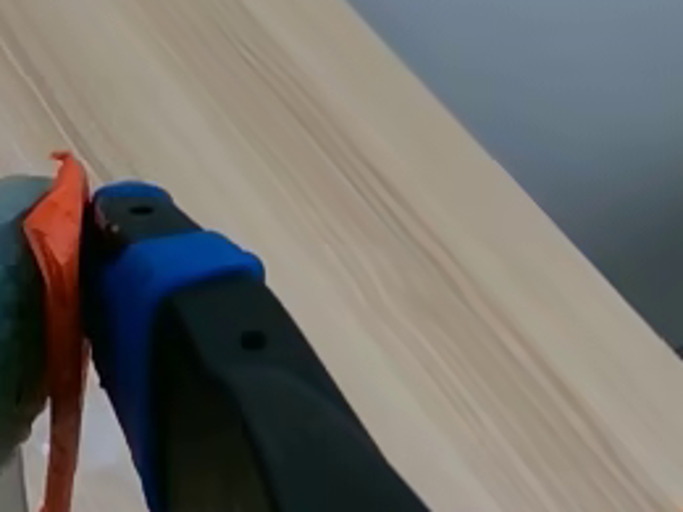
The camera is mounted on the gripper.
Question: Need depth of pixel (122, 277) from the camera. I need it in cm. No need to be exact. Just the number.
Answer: 11

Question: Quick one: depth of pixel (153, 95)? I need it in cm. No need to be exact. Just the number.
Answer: 48

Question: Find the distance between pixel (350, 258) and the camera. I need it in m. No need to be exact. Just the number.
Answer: 0.47

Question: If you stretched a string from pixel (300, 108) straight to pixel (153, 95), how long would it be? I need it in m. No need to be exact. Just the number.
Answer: 0.08

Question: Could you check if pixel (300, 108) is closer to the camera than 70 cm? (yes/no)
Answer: Yes

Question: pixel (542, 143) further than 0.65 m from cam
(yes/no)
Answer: Yes

